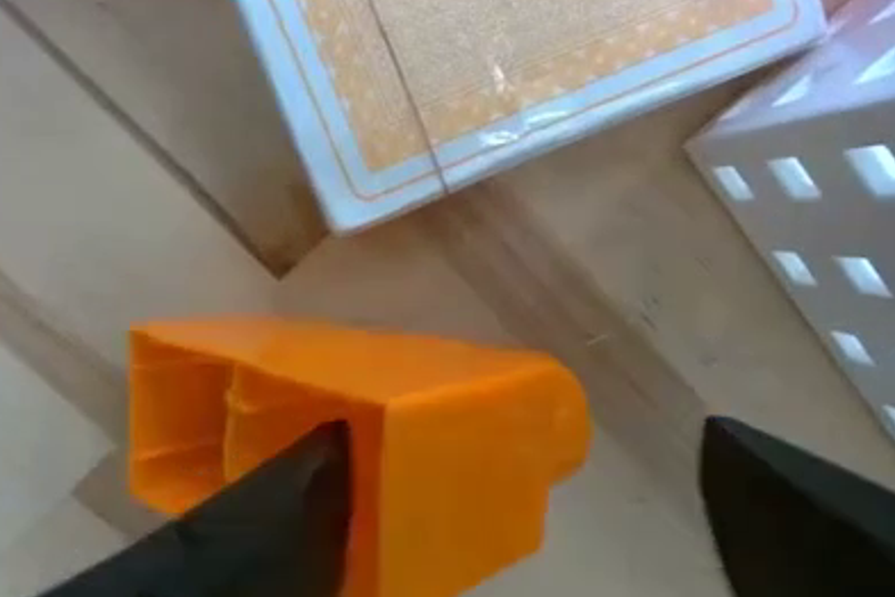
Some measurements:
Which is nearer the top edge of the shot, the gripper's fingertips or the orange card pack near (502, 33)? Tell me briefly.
The orange card pack near (502, 33) is nearer the top of the shot than the gripper's fingertips.
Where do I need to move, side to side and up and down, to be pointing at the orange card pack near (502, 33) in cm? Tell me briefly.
Shift 0.6 cm to the left and 6.0 cm up.
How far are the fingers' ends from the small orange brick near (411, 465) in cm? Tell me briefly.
approx 2.5 cm
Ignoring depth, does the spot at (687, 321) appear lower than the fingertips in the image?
No.
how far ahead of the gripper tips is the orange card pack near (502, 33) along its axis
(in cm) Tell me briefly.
3.0 cm forward.
